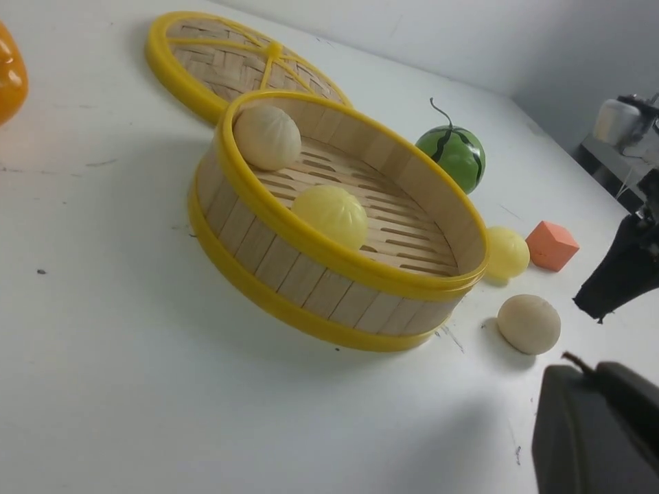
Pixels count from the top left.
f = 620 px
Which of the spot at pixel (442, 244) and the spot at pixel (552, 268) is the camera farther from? the spot at pixel (552, 268)
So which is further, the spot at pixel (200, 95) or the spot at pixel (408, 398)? the spot at pixel (200, 95)
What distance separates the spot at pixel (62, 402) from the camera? 28.1 cm
